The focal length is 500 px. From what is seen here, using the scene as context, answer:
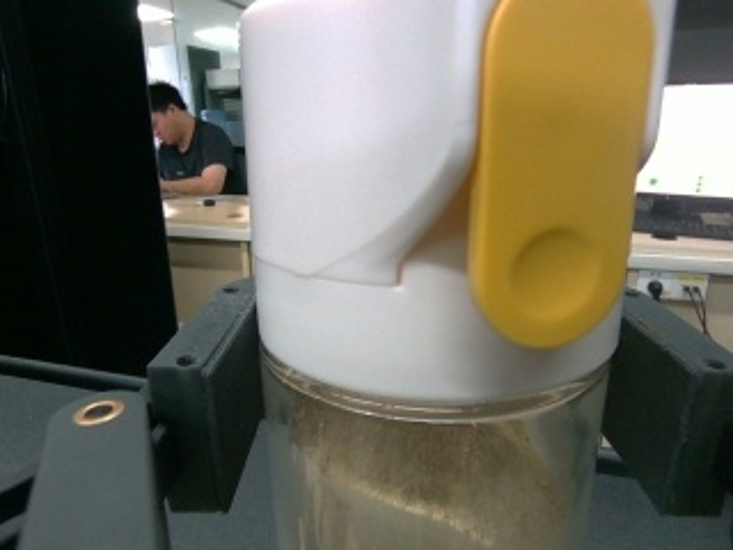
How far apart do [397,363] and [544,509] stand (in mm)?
32

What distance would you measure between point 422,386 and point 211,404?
3.1cm

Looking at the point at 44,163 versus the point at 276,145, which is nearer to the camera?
the point at 276,145

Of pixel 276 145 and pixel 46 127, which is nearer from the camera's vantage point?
pixel 276 145

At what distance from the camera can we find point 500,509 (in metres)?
0.068

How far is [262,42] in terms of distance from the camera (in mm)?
61

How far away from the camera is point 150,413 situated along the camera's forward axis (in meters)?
0.072

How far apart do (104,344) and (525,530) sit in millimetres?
1454

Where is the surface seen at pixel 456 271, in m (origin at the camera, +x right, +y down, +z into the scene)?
(0.011, 0.000, 0.059)

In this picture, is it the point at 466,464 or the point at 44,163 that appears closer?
the point at 466,464

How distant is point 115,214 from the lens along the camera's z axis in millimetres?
1272

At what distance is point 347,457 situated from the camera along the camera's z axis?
0.230ft

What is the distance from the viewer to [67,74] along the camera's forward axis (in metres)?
1.204

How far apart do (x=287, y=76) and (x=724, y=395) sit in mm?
75

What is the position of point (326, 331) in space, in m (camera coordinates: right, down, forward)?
(-0.005, 0.007, 0.066)

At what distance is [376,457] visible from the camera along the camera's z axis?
6.8 cm

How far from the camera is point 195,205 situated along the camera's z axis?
2.014 m
